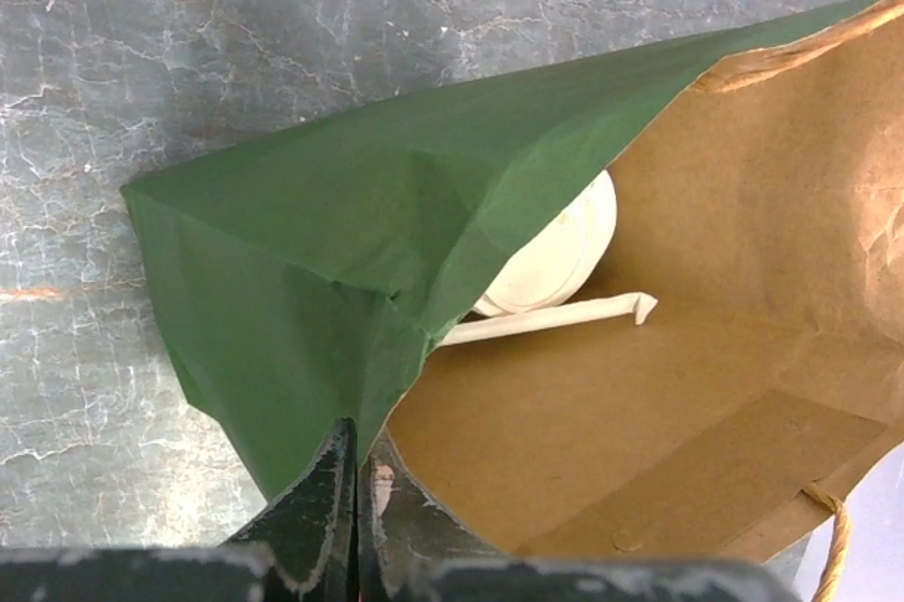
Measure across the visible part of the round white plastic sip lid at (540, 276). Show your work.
Physical span ≈ 7.6 cm
Edges: (501, 314), (614, 207)
Span in the image = √((614 − 501)² + (314 − 207)²) = 156 px
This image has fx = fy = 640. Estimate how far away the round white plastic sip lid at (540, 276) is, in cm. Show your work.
Depth = focal length × physical span ÷ span in the image = 640 × 7.6 ÷ 156 = 31.2 cm
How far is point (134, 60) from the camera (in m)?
0.308
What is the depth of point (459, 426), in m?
0.279
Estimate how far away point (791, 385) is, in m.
0.253
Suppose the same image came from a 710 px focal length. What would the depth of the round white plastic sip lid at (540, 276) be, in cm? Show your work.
Depth = focal length × physical span ÷ span in the image = 710 × 7.6 ÷ 156 = 34.6 cm
